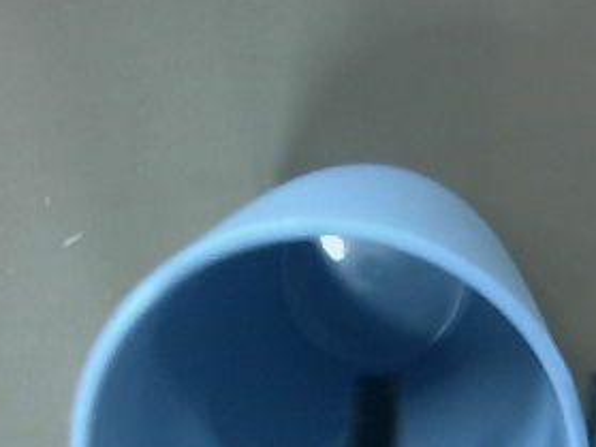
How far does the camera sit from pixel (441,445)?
20.3 cm
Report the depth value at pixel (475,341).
22.6 cm
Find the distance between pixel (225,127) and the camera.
24.6 cm
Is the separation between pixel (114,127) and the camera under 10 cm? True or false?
False
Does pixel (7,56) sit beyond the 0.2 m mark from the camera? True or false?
True
